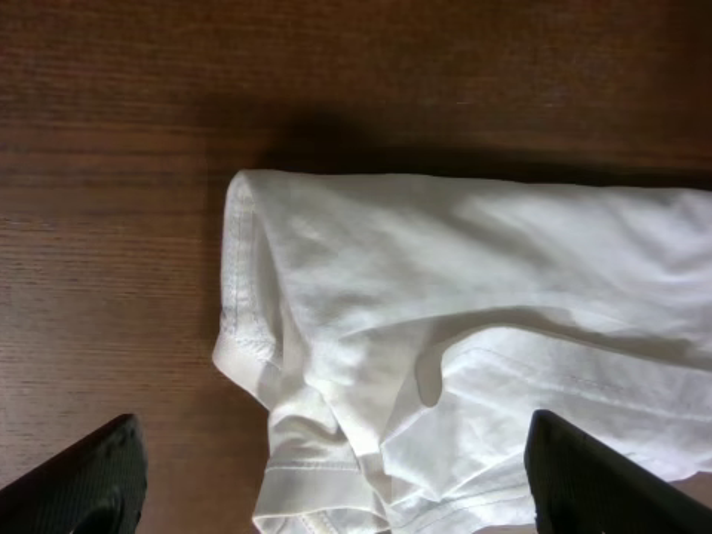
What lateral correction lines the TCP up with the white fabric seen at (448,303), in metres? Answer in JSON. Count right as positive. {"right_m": 0.041}
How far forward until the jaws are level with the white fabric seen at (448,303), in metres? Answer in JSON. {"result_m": 0.085}
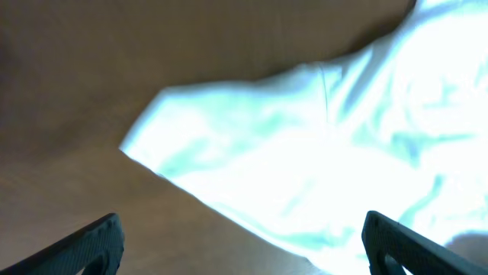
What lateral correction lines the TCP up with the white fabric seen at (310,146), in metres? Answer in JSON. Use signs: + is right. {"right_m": 0.069}
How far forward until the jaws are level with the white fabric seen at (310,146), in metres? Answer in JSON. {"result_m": 0.159}
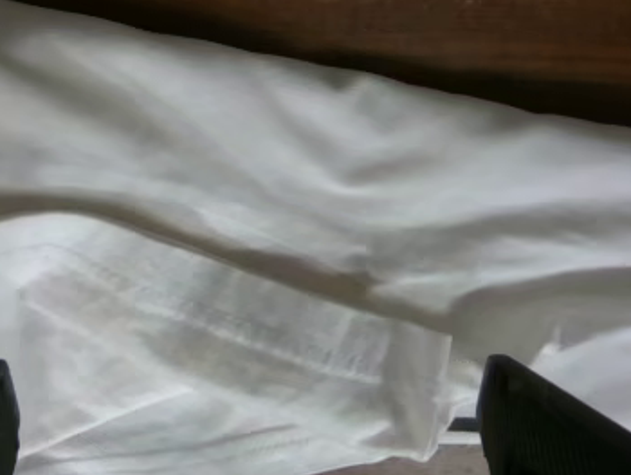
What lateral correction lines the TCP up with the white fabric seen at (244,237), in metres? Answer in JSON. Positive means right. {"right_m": -0.002}
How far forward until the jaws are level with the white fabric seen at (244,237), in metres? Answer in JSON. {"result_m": 0.090}
